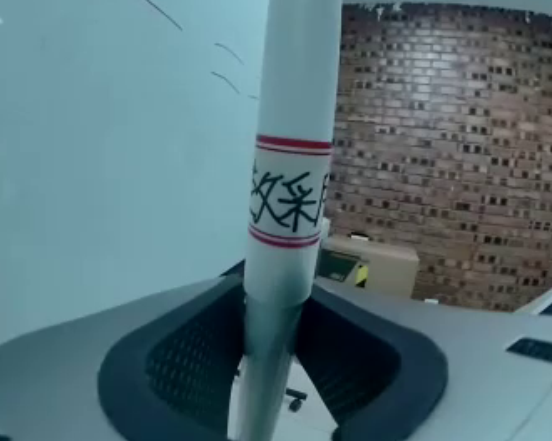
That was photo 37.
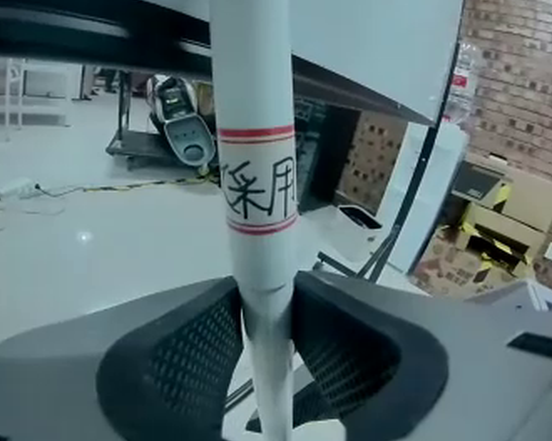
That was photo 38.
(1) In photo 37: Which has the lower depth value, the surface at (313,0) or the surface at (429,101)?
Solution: the surface at (313,0)
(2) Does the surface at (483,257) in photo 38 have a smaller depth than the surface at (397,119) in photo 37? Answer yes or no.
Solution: yes
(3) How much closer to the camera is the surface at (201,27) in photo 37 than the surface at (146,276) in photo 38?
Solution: 27.3 in
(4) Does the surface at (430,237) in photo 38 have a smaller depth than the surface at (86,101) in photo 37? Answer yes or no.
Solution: no
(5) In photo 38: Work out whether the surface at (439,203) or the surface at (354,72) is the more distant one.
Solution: the surface at (439,203)
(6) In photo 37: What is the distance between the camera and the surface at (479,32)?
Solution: approximately 44.8 in
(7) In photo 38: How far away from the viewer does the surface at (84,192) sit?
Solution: approximately 51.7 in
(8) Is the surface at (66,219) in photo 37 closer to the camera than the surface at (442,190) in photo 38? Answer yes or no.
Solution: yes
